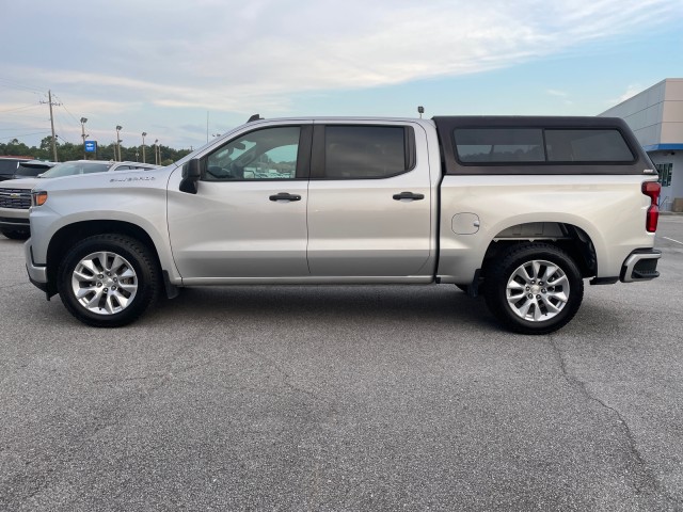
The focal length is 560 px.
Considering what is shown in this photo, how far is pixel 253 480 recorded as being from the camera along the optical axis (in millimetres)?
2789

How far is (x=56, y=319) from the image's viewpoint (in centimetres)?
567

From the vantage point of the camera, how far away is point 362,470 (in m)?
2.88

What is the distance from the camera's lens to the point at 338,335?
5.24 meters

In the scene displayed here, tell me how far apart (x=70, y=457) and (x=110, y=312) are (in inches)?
97.6

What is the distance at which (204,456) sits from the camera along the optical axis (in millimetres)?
3018

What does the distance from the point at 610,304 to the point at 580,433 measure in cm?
386

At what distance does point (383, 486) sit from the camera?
9.01 ft

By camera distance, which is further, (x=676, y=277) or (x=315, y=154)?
(x=676, y=277)

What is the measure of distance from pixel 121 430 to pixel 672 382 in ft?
12.6

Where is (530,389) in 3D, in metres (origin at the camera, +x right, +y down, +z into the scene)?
(1.34, 0.95, 3.99)

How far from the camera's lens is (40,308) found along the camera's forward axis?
607 cm

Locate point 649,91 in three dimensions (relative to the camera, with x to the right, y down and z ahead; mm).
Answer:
(17761, -9511, 32562)

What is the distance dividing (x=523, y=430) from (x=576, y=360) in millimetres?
1587

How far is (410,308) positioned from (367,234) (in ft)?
4.69

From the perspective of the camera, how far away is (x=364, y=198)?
5188 mm

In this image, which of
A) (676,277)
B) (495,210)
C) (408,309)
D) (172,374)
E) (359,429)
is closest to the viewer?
(359,429)

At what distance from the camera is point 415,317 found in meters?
5.94

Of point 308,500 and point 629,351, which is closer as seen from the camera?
point 308,500

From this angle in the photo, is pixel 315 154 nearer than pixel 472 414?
No

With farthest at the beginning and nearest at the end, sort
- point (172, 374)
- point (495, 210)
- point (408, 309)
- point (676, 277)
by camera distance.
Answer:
point (676, 277) > point (408, 309) > point (495, 210) > point (172, 374)

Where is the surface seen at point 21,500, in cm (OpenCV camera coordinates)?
(-147, 113, 259)

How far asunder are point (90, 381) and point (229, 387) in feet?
3.35
